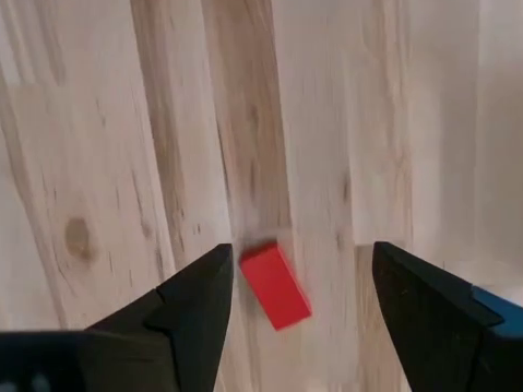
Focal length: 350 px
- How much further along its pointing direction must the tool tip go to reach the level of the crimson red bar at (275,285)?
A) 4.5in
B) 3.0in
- A) 4.5in
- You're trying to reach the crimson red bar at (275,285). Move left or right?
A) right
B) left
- B) left
